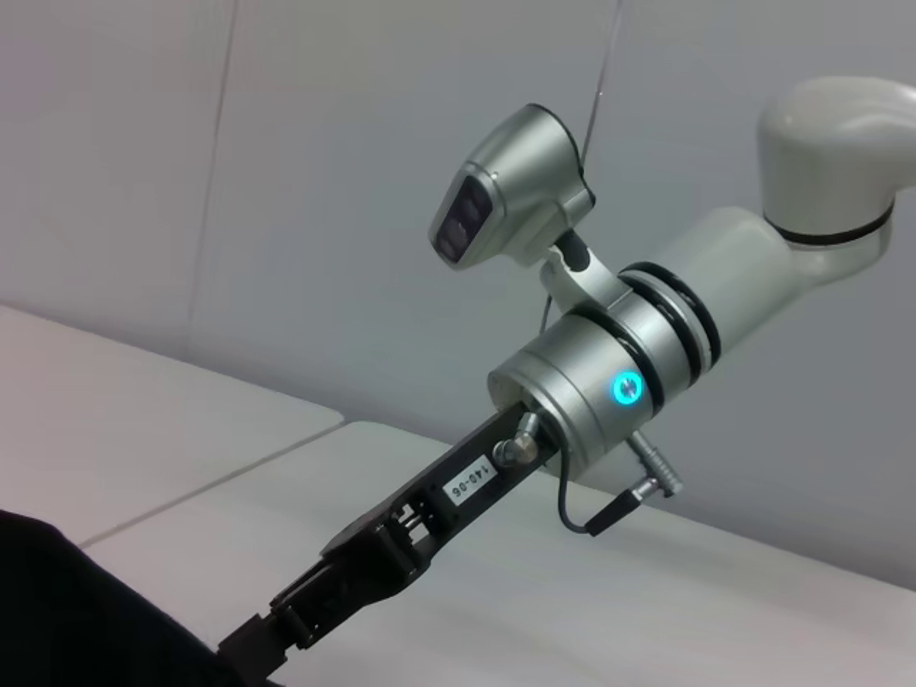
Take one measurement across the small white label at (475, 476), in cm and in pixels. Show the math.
Physical size ≈ 2.5 cm
Opposite edges: (449, 497), (490, 464)
Apparent size = sqrt((490 - 449)^2 + (497 - 464)^2) = 53 px
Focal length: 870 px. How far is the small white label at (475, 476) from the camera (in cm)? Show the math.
Distance = focal length * physical size / apparent size = 870 * 2.5 / 53 = 41.0 cm
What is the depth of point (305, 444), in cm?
79.0
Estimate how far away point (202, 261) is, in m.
0.958
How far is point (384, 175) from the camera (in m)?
0.884
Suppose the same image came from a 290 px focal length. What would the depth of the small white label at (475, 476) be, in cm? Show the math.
Distance = focal length * physical size / apparent size = 290 * 2.5 / 53 = 13.7 cm
